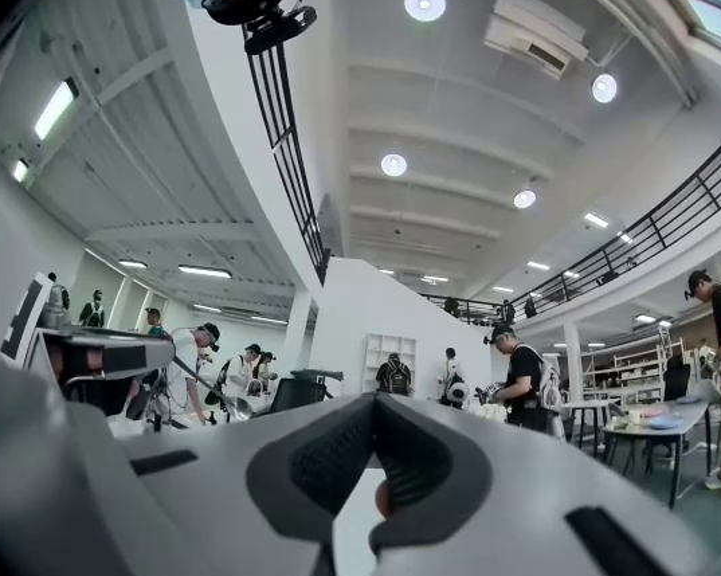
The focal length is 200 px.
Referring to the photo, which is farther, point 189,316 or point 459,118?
point 189,316

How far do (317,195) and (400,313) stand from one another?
11.115 ft

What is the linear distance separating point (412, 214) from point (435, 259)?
3.029m

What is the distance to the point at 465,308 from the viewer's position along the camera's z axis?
731.5 cm

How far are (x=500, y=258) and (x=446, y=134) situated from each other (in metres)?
5.567

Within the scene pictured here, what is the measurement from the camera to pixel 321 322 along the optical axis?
458.5cm

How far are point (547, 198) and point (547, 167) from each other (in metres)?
1.073

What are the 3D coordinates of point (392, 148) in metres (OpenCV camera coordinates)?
(0.856, -3.955, 5.050)

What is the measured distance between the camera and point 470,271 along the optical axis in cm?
960.3

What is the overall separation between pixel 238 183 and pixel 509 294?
1249.8cm

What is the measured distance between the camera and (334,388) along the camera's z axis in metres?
2.822

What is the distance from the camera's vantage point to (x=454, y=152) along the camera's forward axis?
474.1 centimetres

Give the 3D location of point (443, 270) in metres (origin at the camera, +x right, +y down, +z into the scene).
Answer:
(4.327, -0.932, 10.021)

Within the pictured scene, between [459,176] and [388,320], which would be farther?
[459,176]

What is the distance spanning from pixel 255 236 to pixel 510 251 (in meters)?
8.509

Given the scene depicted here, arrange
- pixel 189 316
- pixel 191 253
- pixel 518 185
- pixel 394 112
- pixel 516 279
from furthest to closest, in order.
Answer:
pixel 516 279, pixel 189 316, pixel 518 185, pixel 394 112, pixel 191 253

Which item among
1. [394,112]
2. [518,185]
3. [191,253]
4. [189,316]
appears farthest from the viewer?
[189,316]

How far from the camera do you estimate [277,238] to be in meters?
2.291

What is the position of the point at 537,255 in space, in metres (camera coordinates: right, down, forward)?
(7.143, -1.374, 6.481)

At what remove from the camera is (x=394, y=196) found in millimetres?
6648

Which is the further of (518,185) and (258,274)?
(518,185)

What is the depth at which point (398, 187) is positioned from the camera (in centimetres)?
626.9

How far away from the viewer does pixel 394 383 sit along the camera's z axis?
313.3 cm
